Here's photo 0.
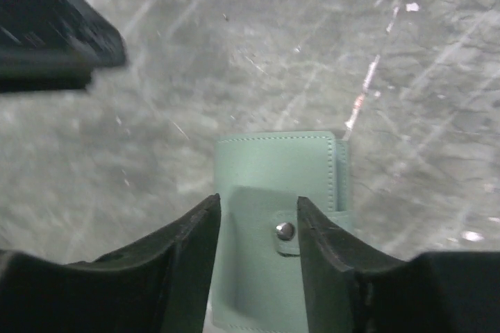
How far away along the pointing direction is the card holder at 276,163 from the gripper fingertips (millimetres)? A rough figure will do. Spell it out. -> twenty-one millimetres
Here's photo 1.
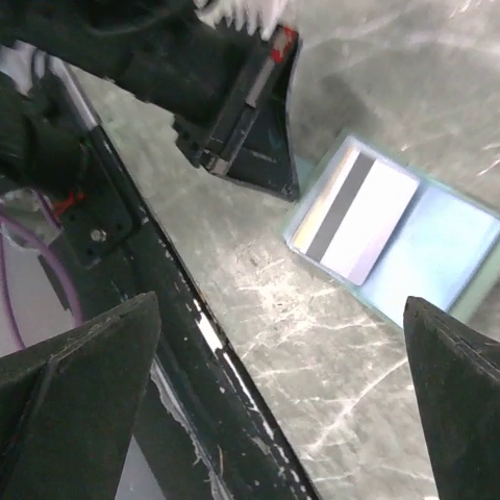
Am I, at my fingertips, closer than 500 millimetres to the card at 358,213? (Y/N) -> Y
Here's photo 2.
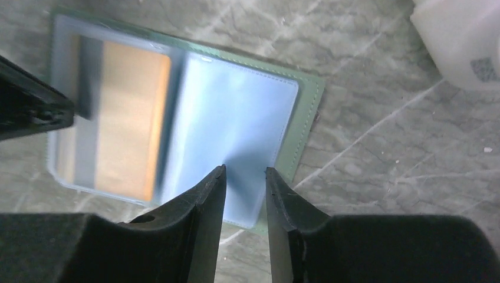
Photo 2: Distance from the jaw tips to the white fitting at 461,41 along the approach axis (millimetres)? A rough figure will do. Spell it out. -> fifteen millimetres
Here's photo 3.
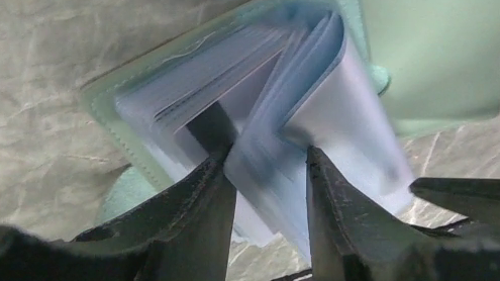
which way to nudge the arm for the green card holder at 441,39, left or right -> right
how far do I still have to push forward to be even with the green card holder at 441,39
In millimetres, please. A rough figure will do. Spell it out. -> sixty-nine millimetres
